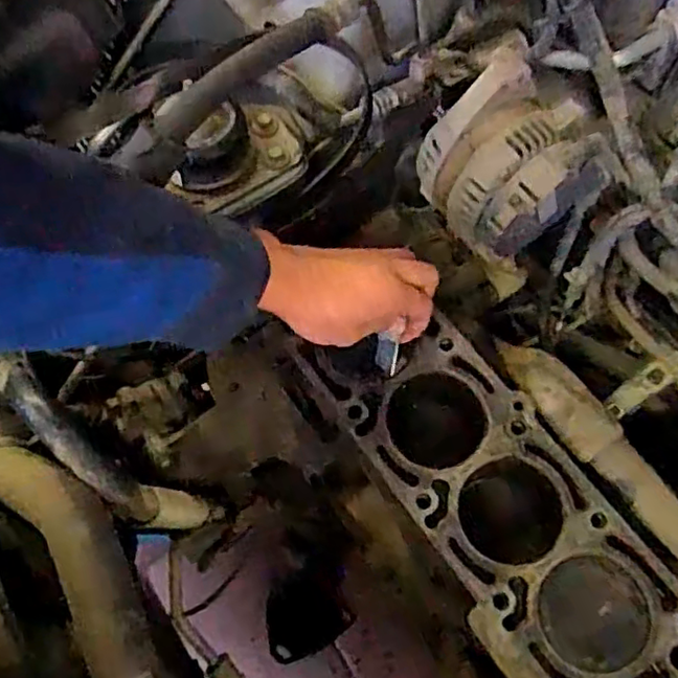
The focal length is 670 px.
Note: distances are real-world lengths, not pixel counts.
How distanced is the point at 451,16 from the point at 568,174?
0.726 ft

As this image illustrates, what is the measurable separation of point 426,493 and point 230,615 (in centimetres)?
59.9

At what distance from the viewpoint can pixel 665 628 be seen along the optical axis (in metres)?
0.494

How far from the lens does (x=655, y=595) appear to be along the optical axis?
504 millimetres

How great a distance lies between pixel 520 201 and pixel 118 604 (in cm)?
45.6

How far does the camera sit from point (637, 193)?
65.1 centimetres

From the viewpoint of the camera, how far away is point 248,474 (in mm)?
682

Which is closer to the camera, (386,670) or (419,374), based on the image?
(419,374)

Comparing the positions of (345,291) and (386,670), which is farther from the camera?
(386,670)

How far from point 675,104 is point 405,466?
494 mm

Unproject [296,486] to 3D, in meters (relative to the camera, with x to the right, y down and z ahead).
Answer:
(-0.044, 0.153, 0.691)

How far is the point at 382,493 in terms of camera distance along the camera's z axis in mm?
639

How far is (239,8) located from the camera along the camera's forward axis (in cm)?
70.6

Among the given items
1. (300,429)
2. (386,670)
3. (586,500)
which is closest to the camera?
(586,500)

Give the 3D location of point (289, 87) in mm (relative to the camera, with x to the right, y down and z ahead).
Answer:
(-50, -254, 672)

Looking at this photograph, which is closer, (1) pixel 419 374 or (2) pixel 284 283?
(2) pixel 284 283

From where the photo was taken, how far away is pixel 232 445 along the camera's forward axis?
24.40 inches

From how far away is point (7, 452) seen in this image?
1.578 feet

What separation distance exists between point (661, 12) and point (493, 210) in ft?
0.933

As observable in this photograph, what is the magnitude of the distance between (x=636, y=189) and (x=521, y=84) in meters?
0.161

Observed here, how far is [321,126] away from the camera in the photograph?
698 millimetres

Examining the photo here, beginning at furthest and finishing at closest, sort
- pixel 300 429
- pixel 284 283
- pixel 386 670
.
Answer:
1. pixel 386 670
2. pixel 300 429
3. pixel 284 283

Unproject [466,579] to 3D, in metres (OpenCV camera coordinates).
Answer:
(0.099, 0.187, 0.519)
